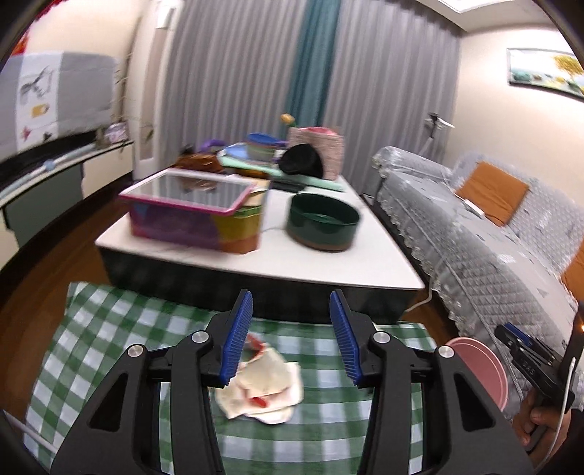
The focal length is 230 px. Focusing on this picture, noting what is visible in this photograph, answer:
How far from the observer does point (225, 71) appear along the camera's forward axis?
1.550 meters

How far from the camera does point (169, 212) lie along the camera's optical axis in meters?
0.298

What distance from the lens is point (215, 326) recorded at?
0.265ft

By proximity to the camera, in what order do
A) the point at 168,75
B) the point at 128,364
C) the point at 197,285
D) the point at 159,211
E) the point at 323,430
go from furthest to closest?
the point at 168,75 > the point at 197,285 > the point at 159,211 > the point at 323,430 > the point at 128,364

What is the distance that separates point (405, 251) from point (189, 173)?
52.91 inches

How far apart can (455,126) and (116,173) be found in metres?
3.051

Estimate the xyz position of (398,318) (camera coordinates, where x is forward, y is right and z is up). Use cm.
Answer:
(38.3, 20.7, -15.7)

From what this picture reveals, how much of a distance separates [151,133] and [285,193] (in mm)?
1485

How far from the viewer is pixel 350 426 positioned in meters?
0.212

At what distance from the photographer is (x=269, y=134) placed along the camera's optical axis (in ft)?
6.194

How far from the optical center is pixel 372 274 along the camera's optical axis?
355 millimetres

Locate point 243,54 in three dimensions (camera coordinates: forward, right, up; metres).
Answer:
(1.481, -0.439, 1.643)

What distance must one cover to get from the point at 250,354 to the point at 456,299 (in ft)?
2.860

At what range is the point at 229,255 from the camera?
1.095ft

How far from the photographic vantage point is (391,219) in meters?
1.417

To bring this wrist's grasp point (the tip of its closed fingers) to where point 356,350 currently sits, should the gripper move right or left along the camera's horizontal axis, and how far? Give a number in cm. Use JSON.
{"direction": "right", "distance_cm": 2.3}

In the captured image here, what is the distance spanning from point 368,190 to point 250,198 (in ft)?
6.791

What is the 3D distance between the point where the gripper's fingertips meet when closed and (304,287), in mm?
201

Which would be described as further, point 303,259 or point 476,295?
point 476,295

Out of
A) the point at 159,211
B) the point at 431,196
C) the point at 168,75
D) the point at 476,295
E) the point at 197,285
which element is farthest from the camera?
the point at 168,75

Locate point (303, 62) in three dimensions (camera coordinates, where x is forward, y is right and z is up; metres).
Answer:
(1.530, 0.099, 1.538)

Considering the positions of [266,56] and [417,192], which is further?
[266,56]

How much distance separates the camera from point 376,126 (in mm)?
1853

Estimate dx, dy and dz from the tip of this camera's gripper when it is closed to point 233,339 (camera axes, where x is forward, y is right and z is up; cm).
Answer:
(-5.5, -2.1, -0.3)

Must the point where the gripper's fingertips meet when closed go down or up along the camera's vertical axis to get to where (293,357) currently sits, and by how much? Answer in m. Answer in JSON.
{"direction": "down", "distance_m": 0.144}

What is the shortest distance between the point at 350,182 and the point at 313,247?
1924 mm
